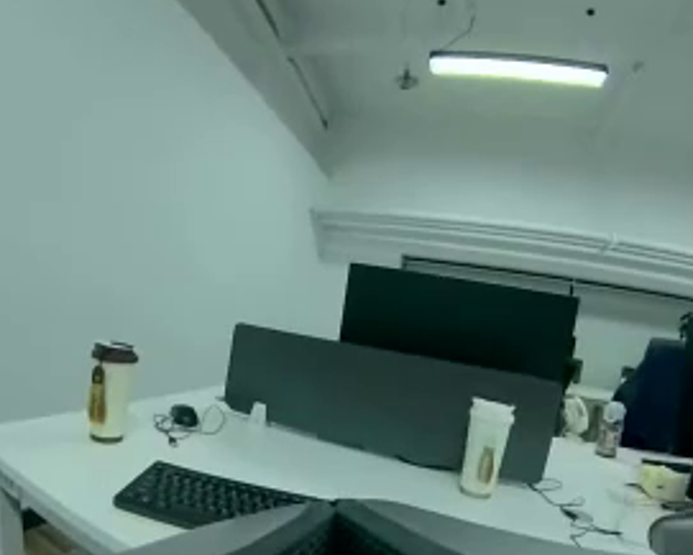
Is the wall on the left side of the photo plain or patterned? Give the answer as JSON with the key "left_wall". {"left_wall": "plain"}
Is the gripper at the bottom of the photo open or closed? The gripper looks closed, with its two fingers meeting in the middle.
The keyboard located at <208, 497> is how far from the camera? From where the picture was taken, the keyboard located at <208, 497> is about 0.49 m away.
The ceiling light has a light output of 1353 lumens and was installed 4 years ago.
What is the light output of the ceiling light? 1353 lumens
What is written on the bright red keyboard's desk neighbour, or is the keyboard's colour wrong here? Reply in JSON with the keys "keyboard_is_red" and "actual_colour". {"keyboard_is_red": false, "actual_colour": "black"}
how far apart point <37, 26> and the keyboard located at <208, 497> Point <37, 26> and the keyboard located at <208, 497> sit about 1.60 m from each other.
